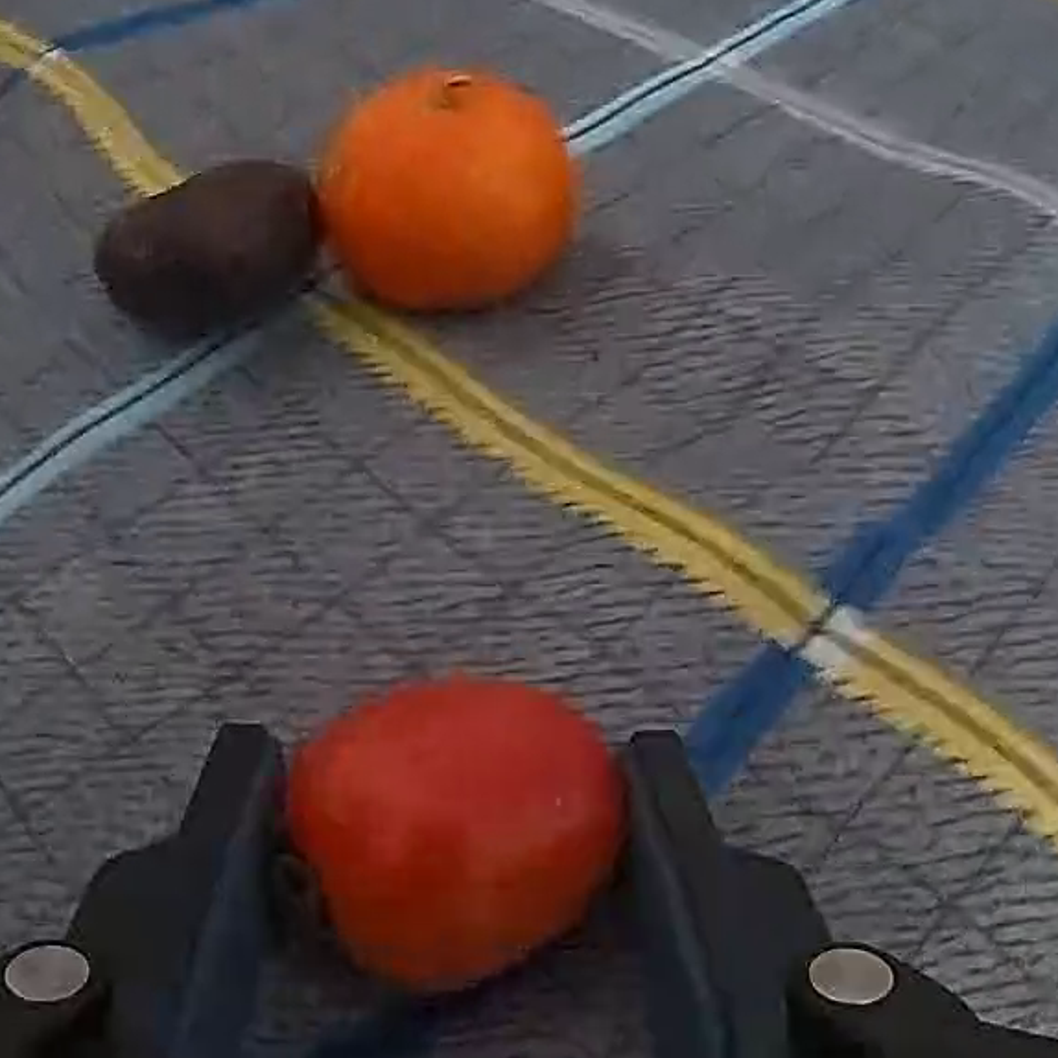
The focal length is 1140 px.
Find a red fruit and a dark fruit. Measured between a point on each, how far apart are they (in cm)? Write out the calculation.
Red fruit: pixel (452, 826), depth ≈ 10.1 cm
Dark fruit: pixel (209, 270), depth ≈ 16.9 cm
Offset across the image ≈ 7.3 cm
Depth offset = 16.9 − 10.1 = 6.8 cm
Total distance = √(offset across the image² + depth offset²) = √(7.3² + 6.8²) = 10.0 cm
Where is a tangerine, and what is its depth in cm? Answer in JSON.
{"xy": [448, 190], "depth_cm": 16.7}
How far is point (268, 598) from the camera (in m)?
0.152
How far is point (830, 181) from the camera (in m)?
0.204
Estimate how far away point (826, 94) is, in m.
0.225
